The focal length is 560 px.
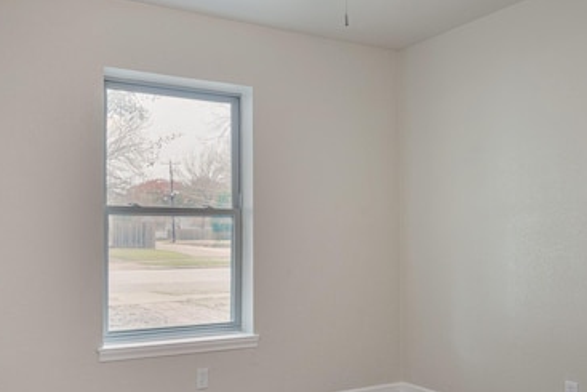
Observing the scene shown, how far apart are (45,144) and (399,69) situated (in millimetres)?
2668

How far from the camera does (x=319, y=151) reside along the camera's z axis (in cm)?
399

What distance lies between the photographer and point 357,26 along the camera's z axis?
152 inches

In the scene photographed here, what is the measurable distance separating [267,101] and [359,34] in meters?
0.82

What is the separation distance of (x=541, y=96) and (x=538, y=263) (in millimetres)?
978

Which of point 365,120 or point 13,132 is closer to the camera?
point 13,132

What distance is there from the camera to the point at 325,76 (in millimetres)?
4057

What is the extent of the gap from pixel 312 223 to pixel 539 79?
1643mm

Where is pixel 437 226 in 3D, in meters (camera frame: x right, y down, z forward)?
(1.02, 0.23, 4.04)

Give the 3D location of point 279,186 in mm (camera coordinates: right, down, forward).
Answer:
(-103, -59, 3796)

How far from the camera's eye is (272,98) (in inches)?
150

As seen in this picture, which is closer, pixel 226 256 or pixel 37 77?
pixel 37 77

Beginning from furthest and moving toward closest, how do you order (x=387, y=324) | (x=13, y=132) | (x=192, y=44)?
(x=387, y=324), (x=192, y=44), (x=13, y=132)

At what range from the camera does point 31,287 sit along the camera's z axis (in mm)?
2918

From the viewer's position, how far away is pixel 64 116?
3.10m

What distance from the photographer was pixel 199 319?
3.59 meters

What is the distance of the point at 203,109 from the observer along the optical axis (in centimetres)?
373

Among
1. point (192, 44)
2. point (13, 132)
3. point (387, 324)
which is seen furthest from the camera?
point (387, 324)

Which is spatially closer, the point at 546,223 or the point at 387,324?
the point at 546,223

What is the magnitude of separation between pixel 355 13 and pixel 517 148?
1302 mm

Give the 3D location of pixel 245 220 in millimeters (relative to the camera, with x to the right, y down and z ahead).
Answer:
(-330, 167, 3758)

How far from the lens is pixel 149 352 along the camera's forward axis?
3.21 m

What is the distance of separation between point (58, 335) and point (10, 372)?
0.30 m
